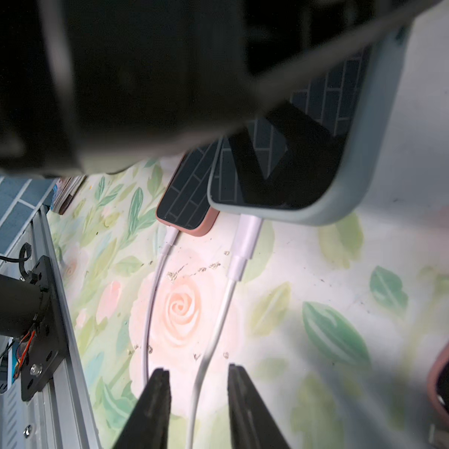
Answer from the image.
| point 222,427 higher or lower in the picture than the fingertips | Lower. |
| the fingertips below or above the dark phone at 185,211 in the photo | Below. |
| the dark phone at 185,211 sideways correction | Left by 0.7 cm. |
